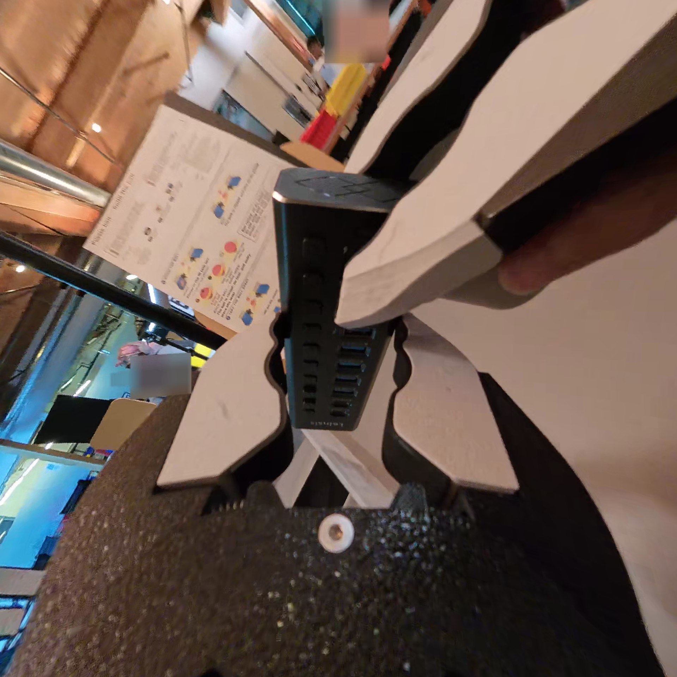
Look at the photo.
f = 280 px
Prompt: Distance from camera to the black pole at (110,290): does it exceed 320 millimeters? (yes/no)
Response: yes

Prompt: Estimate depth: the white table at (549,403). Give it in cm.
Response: about 26.0 centimeters

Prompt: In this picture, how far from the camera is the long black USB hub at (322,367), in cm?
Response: about 13.9 centimeters

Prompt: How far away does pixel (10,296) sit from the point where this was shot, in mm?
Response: about 4722 millimeters

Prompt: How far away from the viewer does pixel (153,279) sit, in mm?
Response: about 474 millimeters

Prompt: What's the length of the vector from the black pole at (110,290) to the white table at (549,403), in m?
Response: about 0.888 meters

